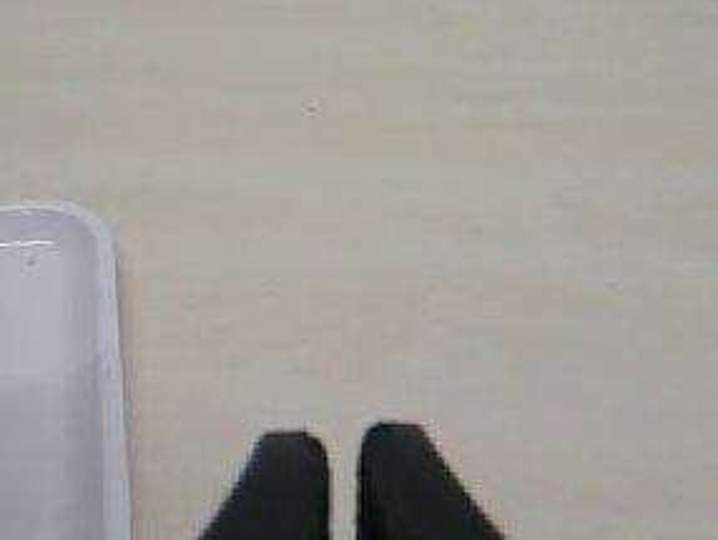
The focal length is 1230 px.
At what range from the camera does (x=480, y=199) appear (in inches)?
19.97

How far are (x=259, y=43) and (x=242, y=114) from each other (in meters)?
0.069

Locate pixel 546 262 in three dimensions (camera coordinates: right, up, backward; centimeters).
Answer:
(7.1, 0.3, -47.5)

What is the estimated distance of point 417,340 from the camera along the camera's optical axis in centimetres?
43.3

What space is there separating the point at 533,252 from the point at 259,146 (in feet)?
0.424

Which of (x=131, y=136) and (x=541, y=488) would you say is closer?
(x=541, y=488)

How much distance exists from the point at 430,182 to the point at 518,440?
0.150 metres

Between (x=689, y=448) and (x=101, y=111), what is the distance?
11.49 inches

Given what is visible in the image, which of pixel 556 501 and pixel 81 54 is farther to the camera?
pixel 81 54

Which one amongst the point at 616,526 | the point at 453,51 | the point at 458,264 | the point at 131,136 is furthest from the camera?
the point at 453,51

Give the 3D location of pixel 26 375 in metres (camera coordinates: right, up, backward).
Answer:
(-0.110, -0.035, -0.405)

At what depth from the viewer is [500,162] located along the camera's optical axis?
531 mm

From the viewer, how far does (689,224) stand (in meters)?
0.501

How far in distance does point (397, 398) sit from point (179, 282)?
9.6 centimetres

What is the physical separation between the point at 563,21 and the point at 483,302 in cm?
24.6

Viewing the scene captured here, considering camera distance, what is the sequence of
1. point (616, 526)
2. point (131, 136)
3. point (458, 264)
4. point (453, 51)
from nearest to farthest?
point (616, 526), point (458, 264), point (131, 136), point (453, 51)

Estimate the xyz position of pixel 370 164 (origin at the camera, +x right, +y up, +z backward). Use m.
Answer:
(0.005, 0.045, -0.524)

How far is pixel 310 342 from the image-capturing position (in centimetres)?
42.9

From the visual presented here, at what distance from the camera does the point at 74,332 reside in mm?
422

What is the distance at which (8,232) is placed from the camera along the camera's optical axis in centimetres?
46.0

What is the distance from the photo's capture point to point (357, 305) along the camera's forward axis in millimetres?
446

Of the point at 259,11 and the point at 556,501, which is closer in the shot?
the point at 556,501

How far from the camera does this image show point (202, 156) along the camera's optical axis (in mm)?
522
